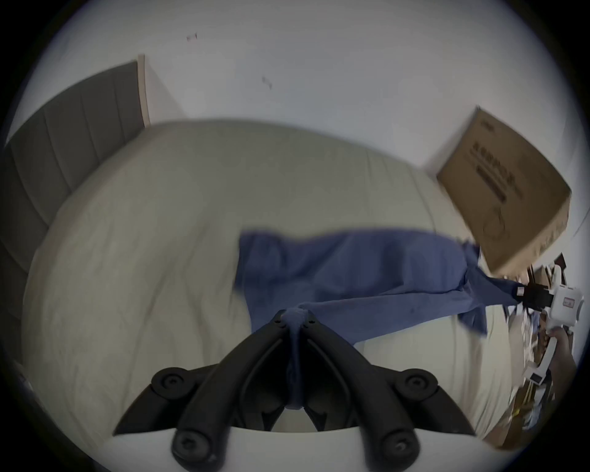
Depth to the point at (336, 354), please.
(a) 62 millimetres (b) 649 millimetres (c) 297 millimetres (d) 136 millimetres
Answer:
a
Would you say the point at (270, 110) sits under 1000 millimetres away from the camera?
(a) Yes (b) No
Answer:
a
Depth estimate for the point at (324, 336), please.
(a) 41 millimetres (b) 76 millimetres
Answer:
b
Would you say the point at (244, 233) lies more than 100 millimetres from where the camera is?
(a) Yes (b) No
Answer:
a
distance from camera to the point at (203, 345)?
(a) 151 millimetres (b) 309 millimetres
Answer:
a
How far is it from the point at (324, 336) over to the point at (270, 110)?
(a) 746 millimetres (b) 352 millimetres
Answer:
a
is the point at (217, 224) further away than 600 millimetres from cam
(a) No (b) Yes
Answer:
a
